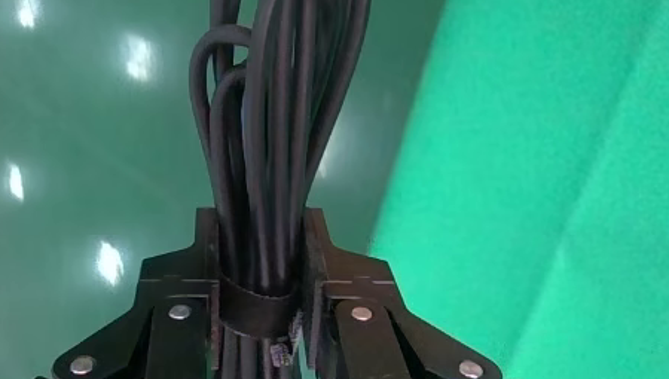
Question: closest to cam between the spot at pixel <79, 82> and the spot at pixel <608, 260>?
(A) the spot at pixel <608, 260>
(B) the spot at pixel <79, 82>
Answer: (A)

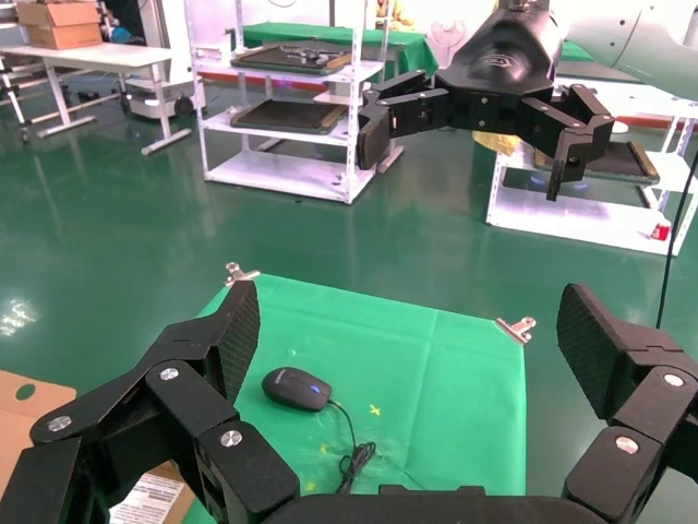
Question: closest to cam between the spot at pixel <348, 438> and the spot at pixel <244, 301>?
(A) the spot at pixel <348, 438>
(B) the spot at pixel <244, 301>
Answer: (B)

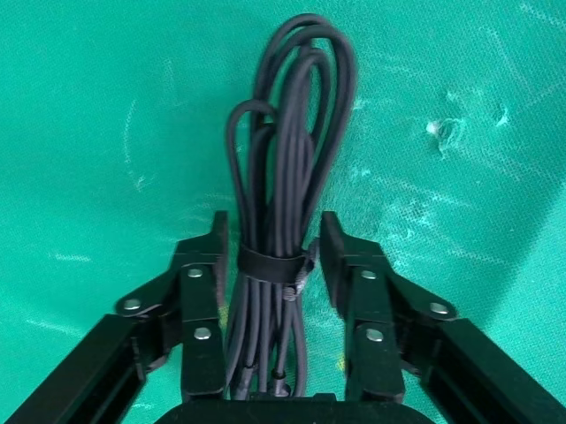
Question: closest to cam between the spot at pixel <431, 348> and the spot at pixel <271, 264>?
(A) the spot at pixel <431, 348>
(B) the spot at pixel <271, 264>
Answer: (A)

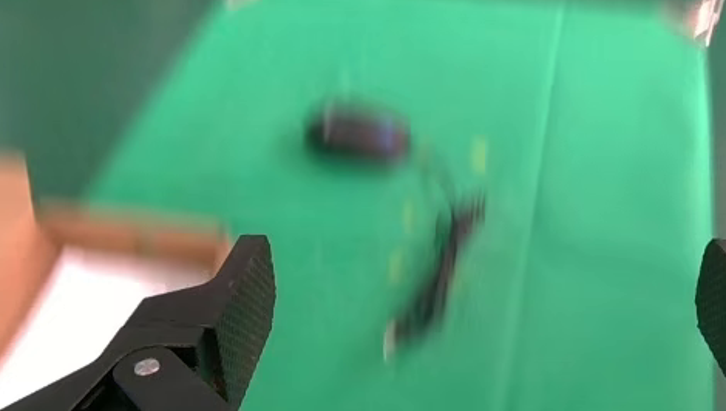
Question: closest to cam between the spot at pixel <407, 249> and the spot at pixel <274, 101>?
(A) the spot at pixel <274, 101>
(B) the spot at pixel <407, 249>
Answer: (B)

